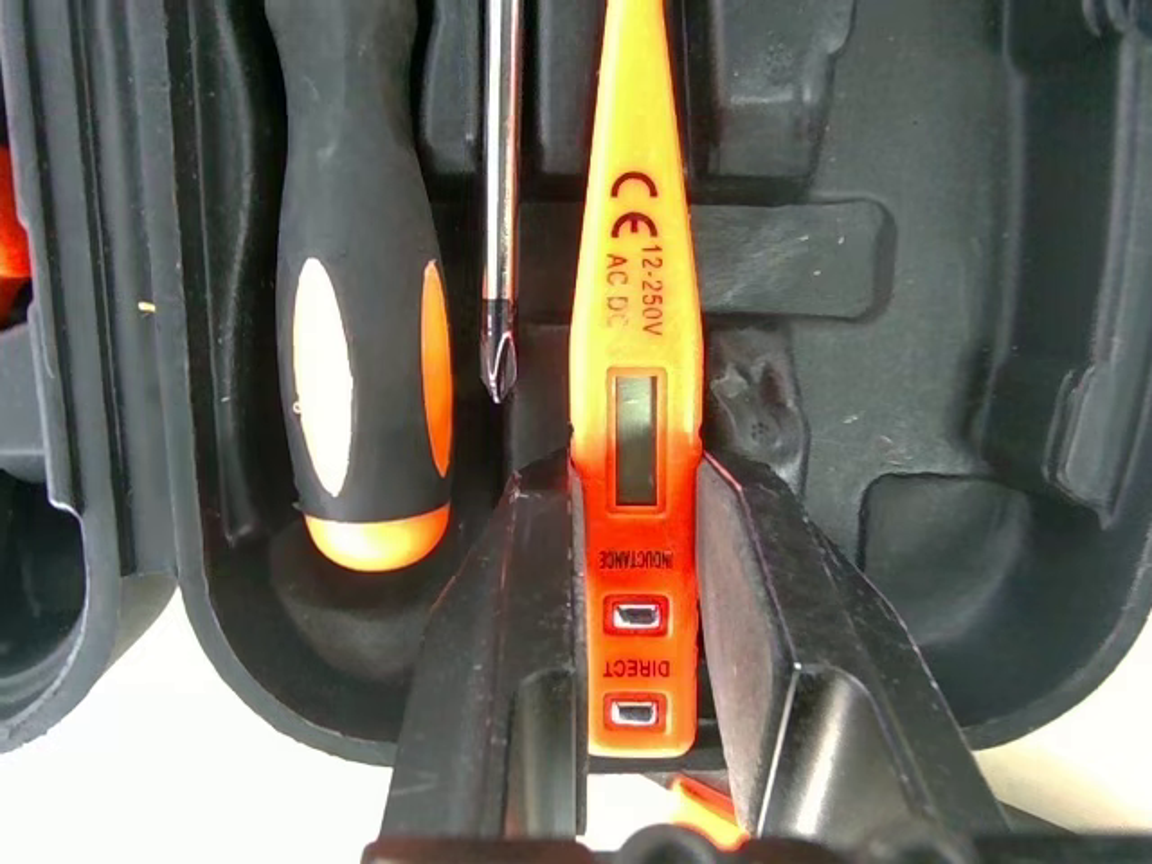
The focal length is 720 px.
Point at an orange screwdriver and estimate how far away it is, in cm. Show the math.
Position in the image: (623, 360)
Endpoints: (569, 378), (704, 378)
Apparent size = 704 - 569 = 135 px
Real size ≈ 1.7 cm
Depth = focal length * real size / apparent size = 720 * 1.7 / 135 = 9.1 cm
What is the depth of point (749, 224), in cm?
11.1
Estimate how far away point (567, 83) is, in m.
0.096
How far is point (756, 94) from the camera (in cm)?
9.3
